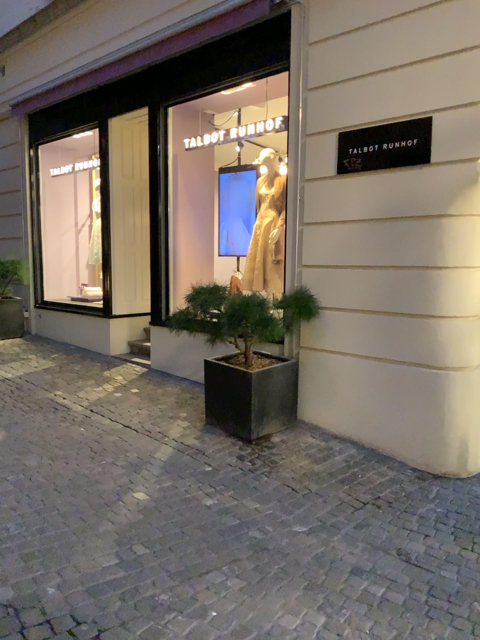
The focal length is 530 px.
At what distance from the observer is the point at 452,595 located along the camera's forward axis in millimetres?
2529

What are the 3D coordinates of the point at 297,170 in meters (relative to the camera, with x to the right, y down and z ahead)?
(0.52, -1.27, 4.72)

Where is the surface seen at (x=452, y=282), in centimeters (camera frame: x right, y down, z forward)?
(157, -22, 388)

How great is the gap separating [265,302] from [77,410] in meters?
2.13

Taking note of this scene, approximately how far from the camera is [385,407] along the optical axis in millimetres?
4289

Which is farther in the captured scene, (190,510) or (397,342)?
(397,342)

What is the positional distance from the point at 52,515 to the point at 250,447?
1.73m

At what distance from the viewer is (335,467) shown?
393 cm

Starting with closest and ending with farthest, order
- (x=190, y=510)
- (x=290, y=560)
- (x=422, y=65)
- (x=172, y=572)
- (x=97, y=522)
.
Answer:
1. (x=172, y=572)
2. (x=290, y=560)
3. (x=97, y=522)
4. (x=190, y=510)
5. (x=422, y=65)

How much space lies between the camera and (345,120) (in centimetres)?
438

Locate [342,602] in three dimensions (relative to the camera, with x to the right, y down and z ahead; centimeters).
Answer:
(46, 130, 238)

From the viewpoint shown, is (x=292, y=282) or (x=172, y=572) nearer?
(x=172, y=572)

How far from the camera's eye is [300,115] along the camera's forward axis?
4.68 metres

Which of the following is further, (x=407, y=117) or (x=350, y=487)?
(x=407, y=117)

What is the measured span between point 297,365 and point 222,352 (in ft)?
2.34

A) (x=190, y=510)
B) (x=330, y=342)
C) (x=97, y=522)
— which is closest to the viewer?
(x=97, y=522)

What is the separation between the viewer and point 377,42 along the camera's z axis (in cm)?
413

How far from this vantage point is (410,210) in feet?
13.3

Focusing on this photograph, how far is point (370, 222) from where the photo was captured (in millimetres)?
4293

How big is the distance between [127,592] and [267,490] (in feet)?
4.56

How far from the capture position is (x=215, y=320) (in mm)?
4188

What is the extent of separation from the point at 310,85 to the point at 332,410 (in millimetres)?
2846

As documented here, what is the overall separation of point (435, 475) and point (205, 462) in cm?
171
